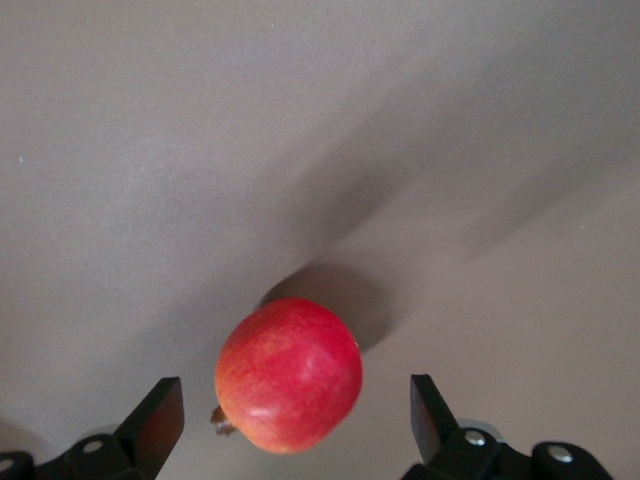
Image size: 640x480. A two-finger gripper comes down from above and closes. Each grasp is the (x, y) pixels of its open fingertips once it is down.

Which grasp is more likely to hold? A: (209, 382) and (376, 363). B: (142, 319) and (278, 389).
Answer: A

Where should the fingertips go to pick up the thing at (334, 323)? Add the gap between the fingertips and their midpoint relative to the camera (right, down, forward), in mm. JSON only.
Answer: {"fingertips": [[204, 356], [374, 375]], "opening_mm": 90, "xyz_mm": [-17, 66, 203]}

